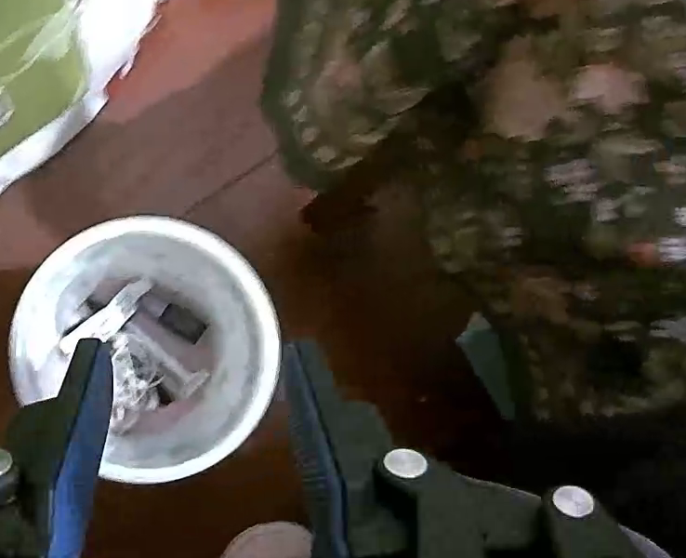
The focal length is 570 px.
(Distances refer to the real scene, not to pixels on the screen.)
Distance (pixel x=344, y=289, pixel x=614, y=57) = 17 in.
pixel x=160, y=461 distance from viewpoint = 15 in.
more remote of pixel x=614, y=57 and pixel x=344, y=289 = Pixel x=344, y=289.
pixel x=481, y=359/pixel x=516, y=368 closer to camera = Pixel x=516, y=368.
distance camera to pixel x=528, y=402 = 18 in.
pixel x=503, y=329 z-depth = 17 in.
